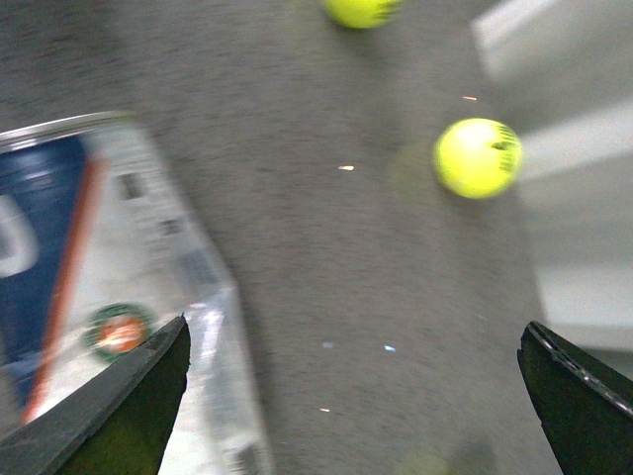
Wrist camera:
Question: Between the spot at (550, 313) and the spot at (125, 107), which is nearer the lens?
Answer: spot at (125, 107)

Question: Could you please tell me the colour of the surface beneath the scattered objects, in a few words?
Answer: Dark grey

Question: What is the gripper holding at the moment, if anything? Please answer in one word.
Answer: Nothing

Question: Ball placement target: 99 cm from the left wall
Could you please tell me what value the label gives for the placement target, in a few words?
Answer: 99 cm

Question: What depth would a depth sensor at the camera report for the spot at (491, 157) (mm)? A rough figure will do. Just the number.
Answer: 325

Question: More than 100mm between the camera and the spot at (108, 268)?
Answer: yes

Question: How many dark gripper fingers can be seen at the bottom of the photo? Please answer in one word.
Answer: Two

